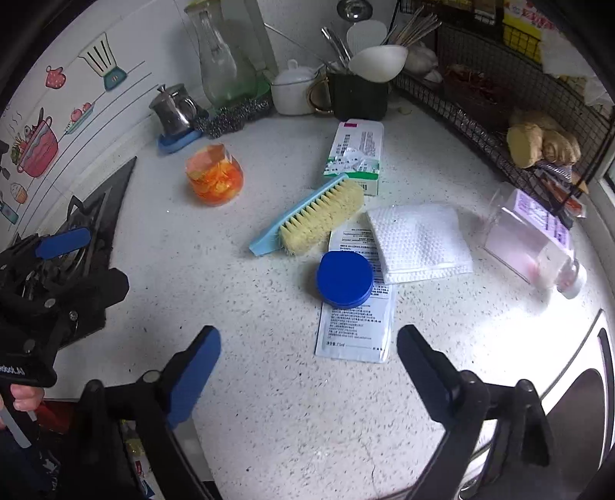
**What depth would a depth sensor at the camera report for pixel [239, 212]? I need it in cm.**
approximately 25.7 cm

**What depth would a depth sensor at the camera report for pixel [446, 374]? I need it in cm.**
approximately 6.1 cm

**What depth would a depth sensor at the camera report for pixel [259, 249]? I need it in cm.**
approximately 20.7 cm

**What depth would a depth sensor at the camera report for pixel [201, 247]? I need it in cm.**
approximately 24.5 cm

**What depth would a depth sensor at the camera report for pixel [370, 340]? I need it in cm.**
approximately 17.1 cm

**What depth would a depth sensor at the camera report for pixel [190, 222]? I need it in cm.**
approximately 26.7 cm

